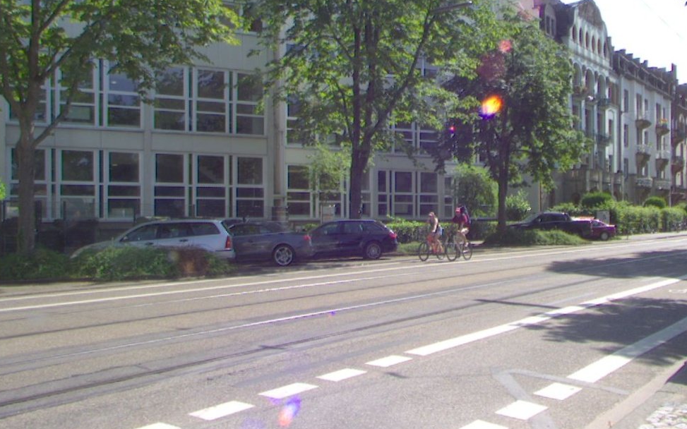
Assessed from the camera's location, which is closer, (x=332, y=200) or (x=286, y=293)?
(x=286, y=293)

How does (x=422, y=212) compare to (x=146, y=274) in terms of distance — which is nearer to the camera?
(x=146, y=274)

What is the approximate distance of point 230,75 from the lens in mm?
31934

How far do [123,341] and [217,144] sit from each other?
24.2m

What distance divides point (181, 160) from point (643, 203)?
48.0m

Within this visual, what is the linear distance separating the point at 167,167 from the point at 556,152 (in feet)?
71.6

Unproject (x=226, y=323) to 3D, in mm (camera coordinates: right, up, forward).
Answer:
(-1544, -1401, 9351)

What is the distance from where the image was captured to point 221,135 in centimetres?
3173

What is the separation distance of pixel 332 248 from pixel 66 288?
10.8 meters

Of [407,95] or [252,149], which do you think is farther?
[252,149]

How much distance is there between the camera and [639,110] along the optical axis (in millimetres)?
74906

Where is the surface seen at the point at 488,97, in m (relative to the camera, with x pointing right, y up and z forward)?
(7.21, 5.57, 33.87)

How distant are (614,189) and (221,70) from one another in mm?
43382

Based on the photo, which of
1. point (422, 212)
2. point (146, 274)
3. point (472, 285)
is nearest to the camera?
point (472, 285)

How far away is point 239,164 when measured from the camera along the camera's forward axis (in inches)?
1357

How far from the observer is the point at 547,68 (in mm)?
36555

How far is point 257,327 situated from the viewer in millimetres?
9103

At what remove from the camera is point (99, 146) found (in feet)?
97.3

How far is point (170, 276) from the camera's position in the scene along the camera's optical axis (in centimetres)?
1705

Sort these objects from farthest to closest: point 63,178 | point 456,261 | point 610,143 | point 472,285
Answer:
point 610,143 → point 63,178 → point 456,261 → point 472,285

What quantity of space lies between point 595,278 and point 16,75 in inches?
604

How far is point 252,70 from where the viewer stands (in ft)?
106

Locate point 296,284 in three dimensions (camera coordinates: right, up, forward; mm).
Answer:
(-964, -1417, 14570)
